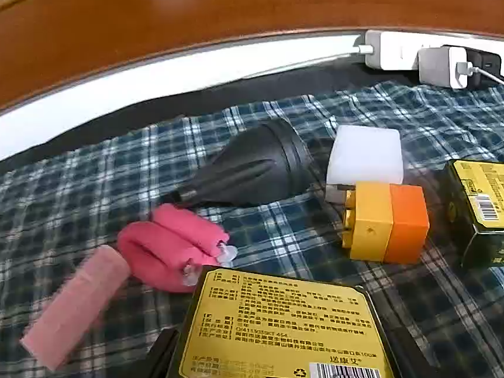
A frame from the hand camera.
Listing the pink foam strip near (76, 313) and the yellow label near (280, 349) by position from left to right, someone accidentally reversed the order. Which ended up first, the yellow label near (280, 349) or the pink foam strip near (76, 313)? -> The yellow label
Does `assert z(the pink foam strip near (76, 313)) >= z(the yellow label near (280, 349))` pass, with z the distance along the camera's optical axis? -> Yes
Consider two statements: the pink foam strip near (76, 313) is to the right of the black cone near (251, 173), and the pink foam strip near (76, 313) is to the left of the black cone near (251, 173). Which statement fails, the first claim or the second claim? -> The first claim
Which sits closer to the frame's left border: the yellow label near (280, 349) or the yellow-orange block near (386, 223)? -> The yellow label
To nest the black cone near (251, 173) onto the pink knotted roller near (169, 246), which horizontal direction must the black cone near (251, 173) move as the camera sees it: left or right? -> Left
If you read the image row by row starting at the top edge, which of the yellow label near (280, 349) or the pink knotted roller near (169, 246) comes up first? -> The pink knotted roller
